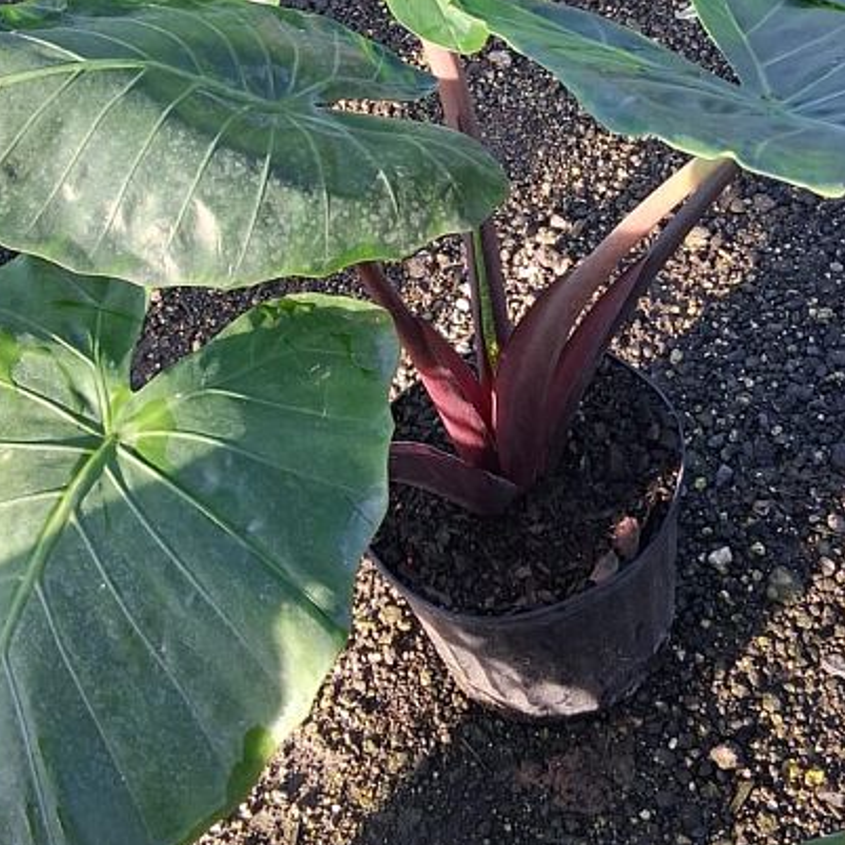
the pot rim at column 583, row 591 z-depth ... 1.779 meters
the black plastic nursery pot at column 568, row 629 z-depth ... 1.791 meters
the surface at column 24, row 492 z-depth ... 1.504 meters
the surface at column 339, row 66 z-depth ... 1.468 meters
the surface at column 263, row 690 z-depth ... 1.420 meters
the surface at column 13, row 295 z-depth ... 1.605 meters
